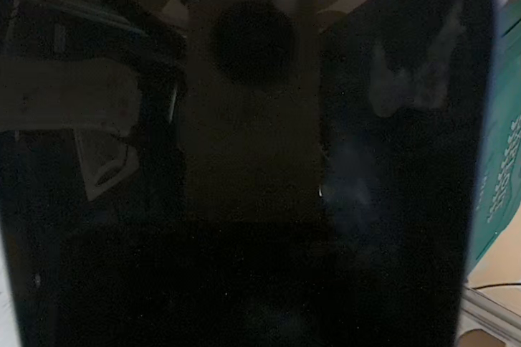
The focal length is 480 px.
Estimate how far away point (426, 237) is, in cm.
7.5
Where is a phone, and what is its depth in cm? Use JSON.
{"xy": [322, 77], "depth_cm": 6.8}
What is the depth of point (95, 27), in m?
0.065
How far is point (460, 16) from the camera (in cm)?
6.5
